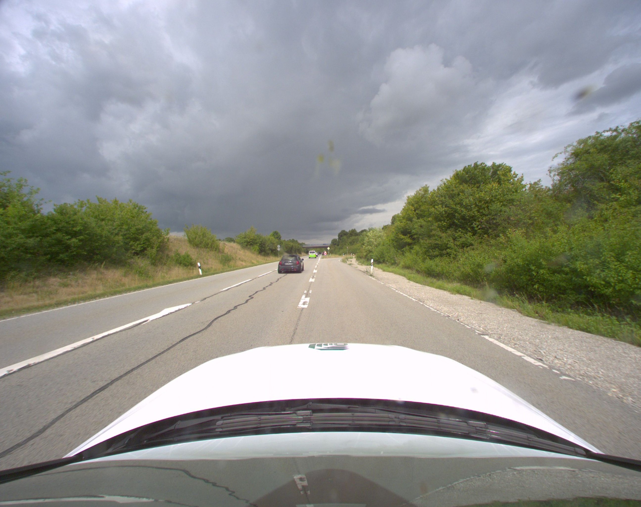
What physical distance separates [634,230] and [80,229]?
857 inches

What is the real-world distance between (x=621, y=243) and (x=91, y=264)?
2198cm

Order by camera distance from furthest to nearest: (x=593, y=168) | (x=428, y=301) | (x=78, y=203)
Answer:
(x=78, y=203)
(x=593, y=168)
(x=428, y=301)

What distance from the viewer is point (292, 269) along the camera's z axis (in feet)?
55.2

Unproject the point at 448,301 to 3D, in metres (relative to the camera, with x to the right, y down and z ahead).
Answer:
(3.84, 1.52, 7.43)

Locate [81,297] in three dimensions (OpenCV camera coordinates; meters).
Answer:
(-9.22, 1.70, 9.08)

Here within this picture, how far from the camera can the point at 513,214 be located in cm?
1147

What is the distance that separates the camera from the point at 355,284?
10.7 meters

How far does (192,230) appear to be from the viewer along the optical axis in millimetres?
30476

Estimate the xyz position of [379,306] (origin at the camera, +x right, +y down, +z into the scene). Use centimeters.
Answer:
(146, 145, 645)

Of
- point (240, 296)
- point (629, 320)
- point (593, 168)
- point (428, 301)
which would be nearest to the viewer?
point (629, 320)

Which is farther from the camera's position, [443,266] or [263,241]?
[263,241]

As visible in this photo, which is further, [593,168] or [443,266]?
[443,266]

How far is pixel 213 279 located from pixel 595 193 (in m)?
19.1

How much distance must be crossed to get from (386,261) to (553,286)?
19.7 m

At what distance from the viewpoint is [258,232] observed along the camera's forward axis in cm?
5314

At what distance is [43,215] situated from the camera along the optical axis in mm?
13585

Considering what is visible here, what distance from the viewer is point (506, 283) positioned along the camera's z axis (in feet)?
28.1

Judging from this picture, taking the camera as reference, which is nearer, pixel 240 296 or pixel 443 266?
pixel 240 296

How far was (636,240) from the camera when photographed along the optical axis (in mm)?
5368

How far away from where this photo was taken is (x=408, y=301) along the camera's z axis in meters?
6.90

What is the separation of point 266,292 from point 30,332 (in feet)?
18.4

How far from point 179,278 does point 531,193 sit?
21.4m
